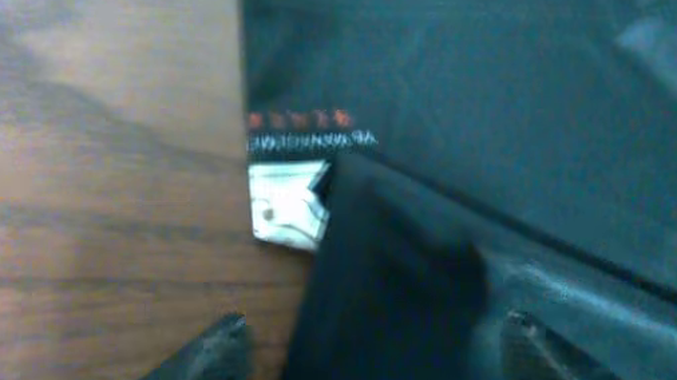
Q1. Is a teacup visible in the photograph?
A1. No, there is no teacup in view.

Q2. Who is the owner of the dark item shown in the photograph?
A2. The photograph cannot tell

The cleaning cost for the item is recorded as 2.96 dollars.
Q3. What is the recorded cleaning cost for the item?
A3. 2.96 dollars

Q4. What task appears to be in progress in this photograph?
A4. Possibly folding or handling dark material

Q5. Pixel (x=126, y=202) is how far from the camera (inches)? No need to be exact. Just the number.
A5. 4

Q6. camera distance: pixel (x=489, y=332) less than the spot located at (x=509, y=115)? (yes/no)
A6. yes

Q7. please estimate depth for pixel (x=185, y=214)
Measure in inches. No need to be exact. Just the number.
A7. 4

